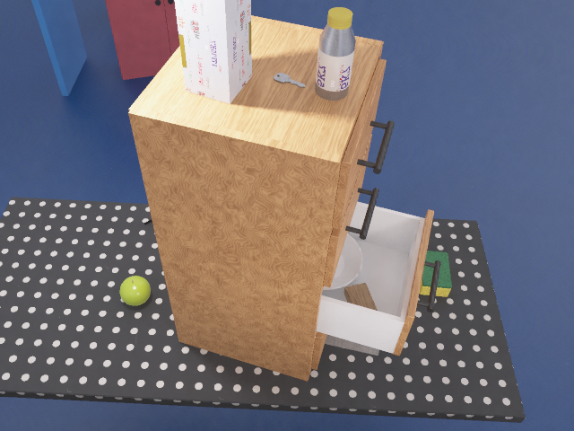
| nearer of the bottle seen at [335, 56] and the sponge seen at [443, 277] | the bottle |
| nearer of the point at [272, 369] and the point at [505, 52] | the point at [272, 369] |
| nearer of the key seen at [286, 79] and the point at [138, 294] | the key seen at [286, 79] |
